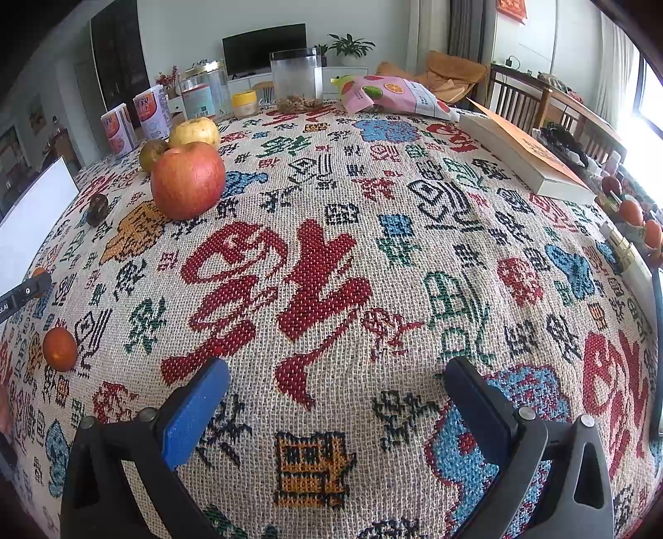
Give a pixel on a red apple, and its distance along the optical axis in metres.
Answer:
[187,180], 0.151 metres

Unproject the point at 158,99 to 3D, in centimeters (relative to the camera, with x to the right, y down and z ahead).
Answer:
(-32.1, -33.7, 28.3)

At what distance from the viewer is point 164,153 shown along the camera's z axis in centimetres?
15.0

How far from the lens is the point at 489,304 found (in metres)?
0.124

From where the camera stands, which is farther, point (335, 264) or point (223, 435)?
point (335, 264)

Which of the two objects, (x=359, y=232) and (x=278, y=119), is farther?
(x=278, y=119)

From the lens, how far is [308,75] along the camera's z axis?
0.297m

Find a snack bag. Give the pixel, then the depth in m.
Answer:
(394, 98), 0.297 m

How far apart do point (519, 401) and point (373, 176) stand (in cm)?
19.6

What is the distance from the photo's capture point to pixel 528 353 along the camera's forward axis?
105 millimetres

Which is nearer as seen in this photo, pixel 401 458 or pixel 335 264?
pixel 401 458

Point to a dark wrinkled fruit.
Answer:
[98, 209]

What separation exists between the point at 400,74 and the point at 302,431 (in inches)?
84.37

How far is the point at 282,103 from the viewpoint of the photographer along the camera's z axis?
0.337 metres

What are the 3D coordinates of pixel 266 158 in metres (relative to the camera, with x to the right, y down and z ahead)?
(-0.071, -0.131, 0.234)

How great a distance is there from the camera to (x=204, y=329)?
12.2cm

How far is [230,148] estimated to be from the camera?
0.265 metres

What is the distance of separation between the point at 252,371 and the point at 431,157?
9.70 inches

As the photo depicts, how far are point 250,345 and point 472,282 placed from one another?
0.127 meters

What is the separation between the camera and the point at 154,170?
0.481ft

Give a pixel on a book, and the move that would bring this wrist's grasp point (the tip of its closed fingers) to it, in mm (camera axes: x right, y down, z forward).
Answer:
(526,154), offset (222, -189, 75)

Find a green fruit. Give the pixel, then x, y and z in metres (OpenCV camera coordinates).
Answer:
(151, 154), at (-0.228, -0.163, 0.225)

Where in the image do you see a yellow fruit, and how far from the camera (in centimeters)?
[194,132], 22.5 centimeters
